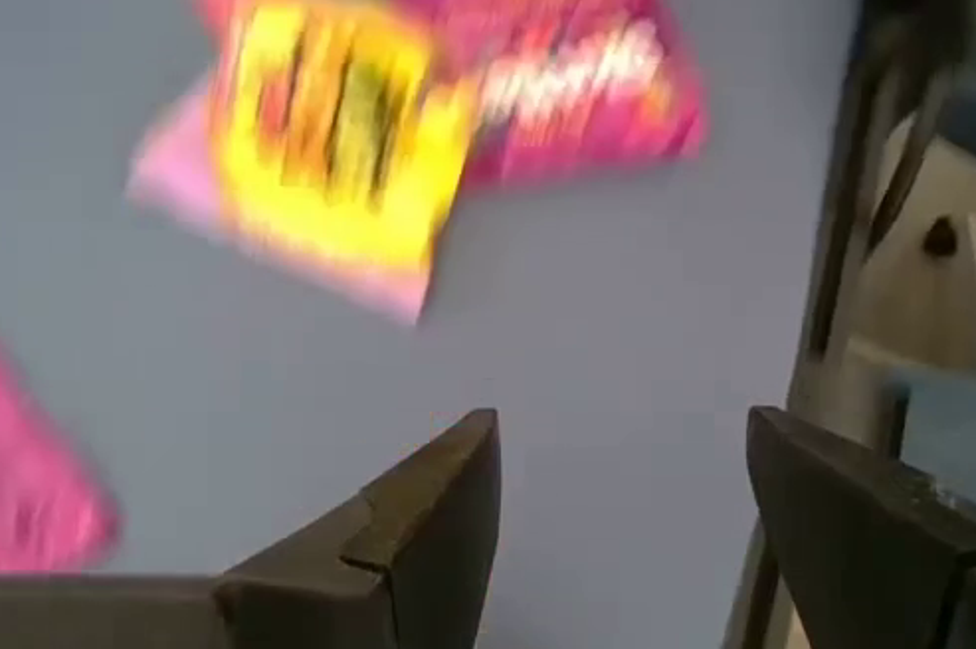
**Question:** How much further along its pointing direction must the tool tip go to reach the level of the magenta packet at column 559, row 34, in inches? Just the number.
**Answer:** 3.9

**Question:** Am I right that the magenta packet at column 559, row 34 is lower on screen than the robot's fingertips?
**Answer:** no

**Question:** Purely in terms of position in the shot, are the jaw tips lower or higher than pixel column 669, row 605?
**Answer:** higher

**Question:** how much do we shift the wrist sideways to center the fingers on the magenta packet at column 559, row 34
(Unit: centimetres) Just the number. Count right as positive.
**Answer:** -1.1

